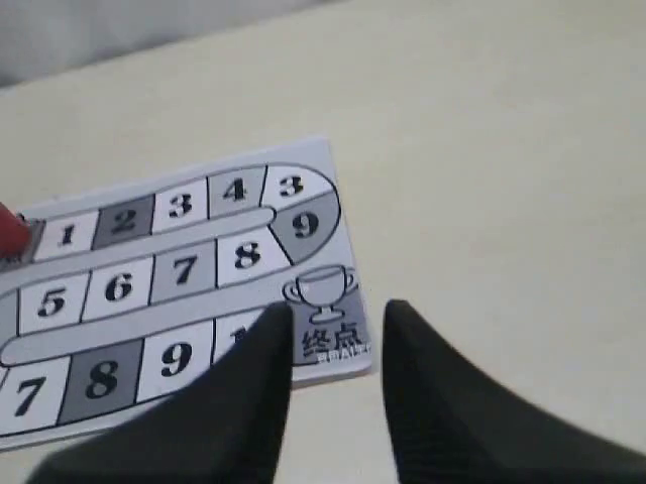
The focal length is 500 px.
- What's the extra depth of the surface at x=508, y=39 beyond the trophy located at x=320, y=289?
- 0.151 meters
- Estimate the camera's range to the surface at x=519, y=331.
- 0.277 meters
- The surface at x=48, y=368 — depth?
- 0.314 meters
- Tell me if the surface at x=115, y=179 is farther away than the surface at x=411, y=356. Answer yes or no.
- yes
